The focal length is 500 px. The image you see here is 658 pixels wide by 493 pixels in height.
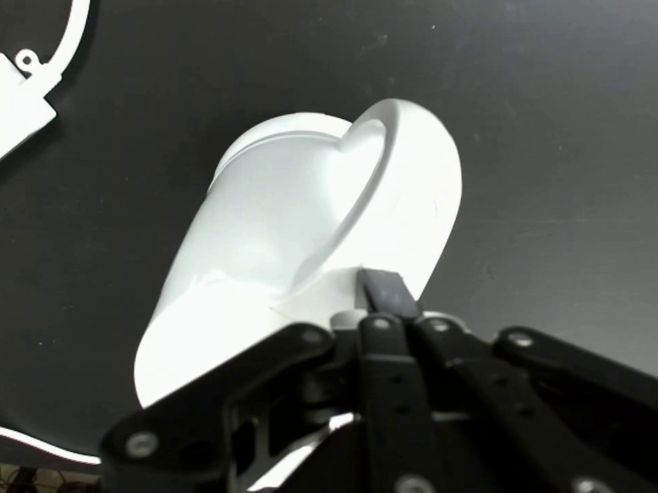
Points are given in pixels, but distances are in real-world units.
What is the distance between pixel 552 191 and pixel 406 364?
0.285 metres

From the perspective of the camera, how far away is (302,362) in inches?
4.36

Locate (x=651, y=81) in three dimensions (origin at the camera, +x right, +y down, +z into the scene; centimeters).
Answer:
(18.7, -9.6, 30.8)

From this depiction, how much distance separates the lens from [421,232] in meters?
0.175

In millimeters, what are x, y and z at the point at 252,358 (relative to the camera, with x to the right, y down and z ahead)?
(-17, 25, 110)

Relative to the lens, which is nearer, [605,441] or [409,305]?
[605,441]

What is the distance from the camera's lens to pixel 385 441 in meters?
0.079

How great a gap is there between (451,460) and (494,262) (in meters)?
0.313

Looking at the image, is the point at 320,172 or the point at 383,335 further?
the point at 320,172

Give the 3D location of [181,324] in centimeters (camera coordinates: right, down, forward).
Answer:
(-5.7, 3.0, 18.8)

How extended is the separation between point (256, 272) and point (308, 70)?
170mm

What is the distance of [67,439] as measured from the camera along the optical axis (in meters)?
0.529

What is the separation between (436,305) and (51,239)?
12.25 inches

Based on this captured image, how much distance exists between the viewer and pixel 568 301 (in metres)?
0.400

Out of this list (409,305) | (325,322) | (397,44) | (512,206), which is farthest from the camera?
(512,206)

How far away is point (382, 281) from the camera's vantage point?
159 mm

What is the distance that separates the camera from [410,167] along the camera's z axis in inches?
7.06

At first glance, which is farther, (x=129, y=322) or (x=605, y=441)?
(x=129, y=322)

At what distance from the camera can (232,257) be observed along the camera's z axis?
195mm

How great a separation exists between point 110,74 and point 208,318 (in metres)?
0.210

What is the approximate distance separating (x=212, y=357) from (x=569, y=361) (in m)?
0.124

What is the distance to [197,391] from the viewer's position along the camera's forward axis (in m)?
0.098

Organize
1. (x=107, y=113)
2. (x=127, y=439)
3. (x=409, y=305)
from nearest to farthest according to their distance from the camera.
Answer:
(x=127, y=439) < (x=409, y=305) < (x=107, y=113)
